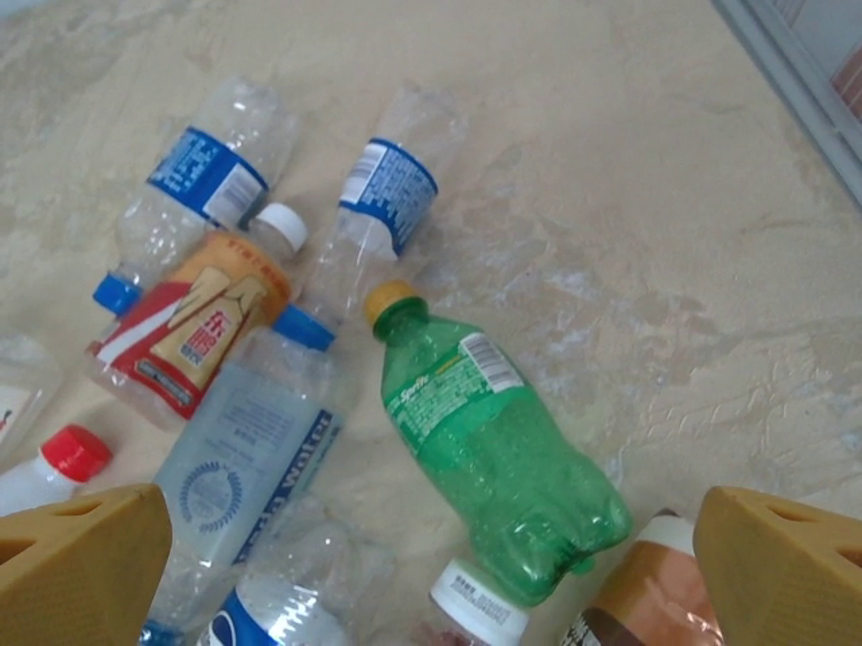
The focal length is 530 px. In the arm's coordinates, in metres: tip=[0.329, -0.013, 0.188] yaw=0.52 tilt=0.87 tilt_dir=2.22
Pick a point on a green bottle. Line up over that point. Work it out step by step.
Green bottle: at (536, 505)
Going straight down, the gripper lands at: (481, 526)
Offset right in the image ≈ 0.021 m
Offset up in the image ≈ 0.007 m
Image right, in the arm's axes = (cos(yaw), sin(yaw)) = (cos(0.52), sin(0.52)) = (0.868, 0.497)
Image up, in the arm's axes = (-sin(yaw), cos(yaw)) = (-0.497, 0.868)
Move = offset right · image right + offset up · image up = 0.021 · (0.868, 0.497) + 0.007 · (-0.497, 0.868) = (0.015, 0.017) m
Goal = tip + move = (0.329, -0.013) + (0.015, 0.017) = (0.344, 0.004) m
Distance to move = √(0.015² + 0.017²) = 0.023 m
Lined up before moving (within 0.02 m)? 0.023 ≥ 0.02, so no
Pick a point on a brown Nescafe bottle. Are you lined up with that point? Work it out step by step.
Brown Nescafe bottle: at (651, 602)
Going straight down, the gripper lands at: (481, 526)
Offset right in the image ≈ 0.060 m
Offset up in the image ≈ -0.025 m
Image right, in the arm's axes = (cos(yaw), sin(yaw)) = (cos(0.52), sin(0.52)) = (0.868, 0.497)
Image up, in the arm's axes = (-sin(yaw), cos(yaw)) = (-0.497, 0.868)
Move = offset right · image right + offset up · image up = 0.060 · (0.868, 0.497) + (-0.025) · (-0.497, 0.868) = (0.065, 0.008) m
Goal = tip + move = (0.329, -0.013) + (0.065, 0.008) = (0.394, -0.005) m
Distance to move = √(0.065² + 0.008²) = 0.065 m
Lined up (within 0.02 m)? 0.065 ≥ 0.02, so no
